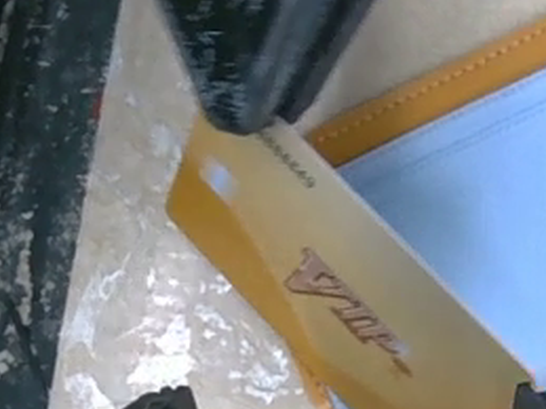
Checking the card holder located at 511,49 against the gold credit card located at 353,306, the farther from the camera turns out to be the card holder.
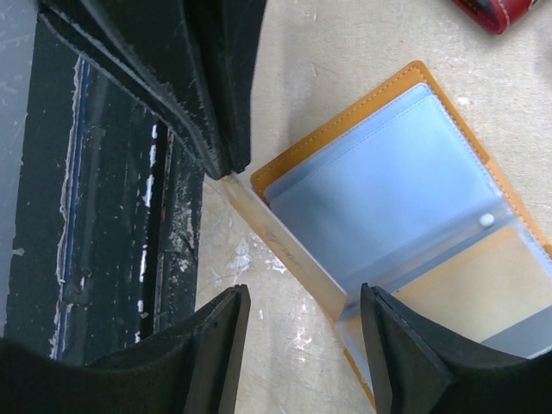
Checking point 8,186 against the yellow-orange credit card located at 488,289, the farther from the camera turns out to be point 8,186.
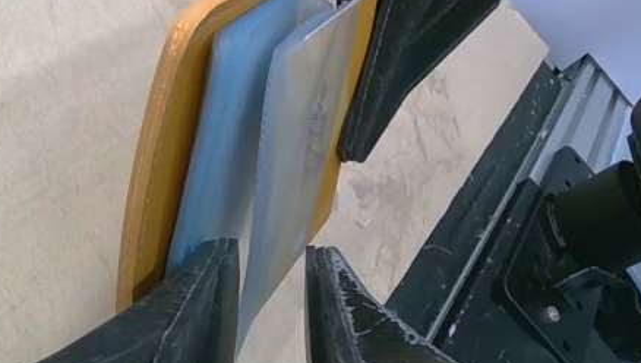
Checking point 523,68 against the light blue card located at 229,126, the farther from the camera turns out to be point 523,68.
